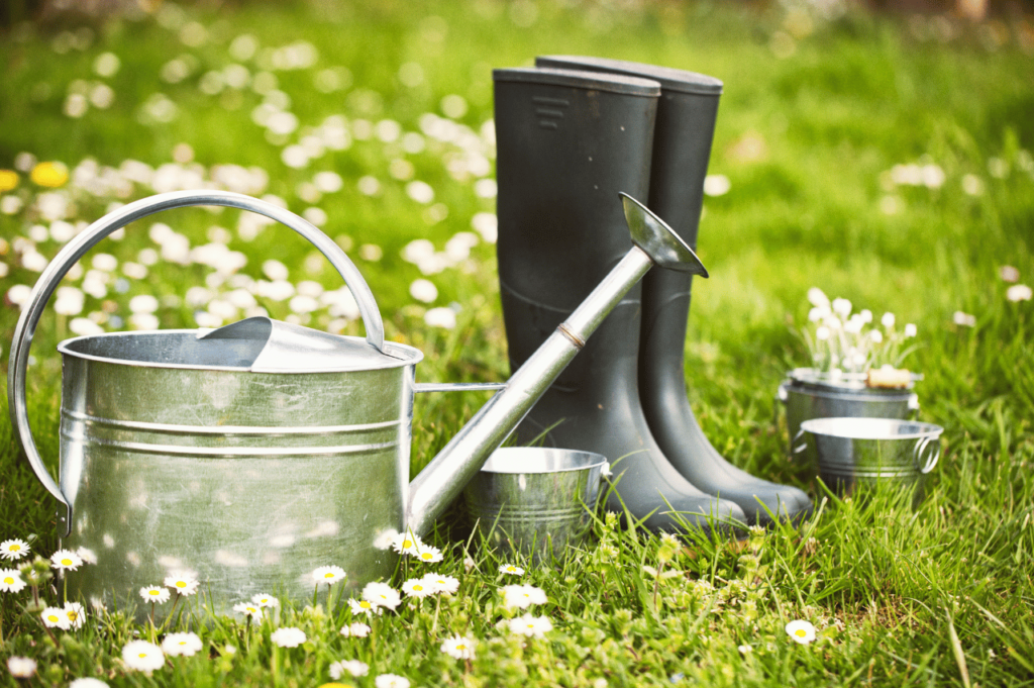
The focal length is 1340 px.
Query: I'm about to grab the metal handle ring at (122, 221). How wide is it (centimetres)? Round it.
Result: 24 centimetres
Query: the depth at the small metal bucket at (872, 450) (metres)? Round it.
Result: 1.19 metres
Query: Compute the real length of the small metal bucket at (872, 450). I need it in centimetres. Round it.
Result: 13 centimetres
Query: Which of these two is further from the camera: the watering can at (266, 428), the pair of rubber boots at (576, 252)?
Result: the pair of rubber boots
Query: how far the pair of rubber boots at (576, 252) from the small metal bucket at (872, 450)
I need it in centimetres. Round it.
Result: 32 centimetres
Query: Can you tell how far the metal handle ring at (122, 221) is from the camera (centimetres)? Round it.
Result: 98 centimetres
